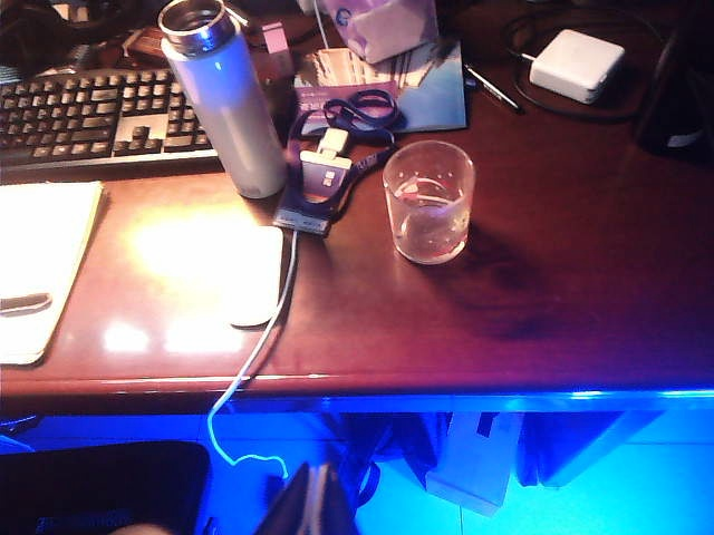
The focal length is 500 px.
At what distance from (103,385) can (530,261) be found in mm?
416

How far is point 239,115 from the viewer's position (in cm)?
47.2

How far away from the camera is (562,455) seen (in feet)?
3.325

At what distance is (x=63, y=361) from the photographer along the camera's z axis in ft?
1.590

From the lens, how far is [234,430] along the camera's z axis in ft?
4.497

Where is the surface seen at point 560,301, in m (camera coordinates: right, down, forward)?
(0.176, 0.030, 0.460)

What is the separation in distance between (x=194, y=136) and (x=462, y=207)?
34.0 cm

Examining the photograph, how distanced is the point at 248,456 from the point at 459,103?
1.054m

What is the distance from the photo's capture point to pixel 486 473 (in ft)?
3.627

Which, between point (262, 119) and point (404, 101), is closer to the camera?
point (262, 119)

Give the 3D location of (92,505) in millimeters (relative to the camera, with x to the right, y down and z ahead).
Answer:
(-367, 317, 680)

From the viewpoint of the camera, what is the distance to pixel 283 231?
20.99 inches

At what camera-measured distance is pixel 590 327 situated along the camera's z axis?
1.458ft

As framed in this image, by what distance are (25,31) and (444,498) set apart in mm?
1197

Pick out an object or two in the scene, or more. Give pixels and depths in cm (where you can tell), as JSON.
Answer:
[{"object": "keyboard", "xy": [100, 118], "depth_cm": 61.7}, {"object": "cup", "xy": [427, 202]}]

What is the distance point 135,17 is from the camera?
74.2 centimetres

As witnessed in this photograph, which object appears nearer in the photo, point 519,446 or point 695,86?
point 695,86

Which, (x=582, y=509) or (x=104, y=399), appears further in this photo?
(x=582, y=509)
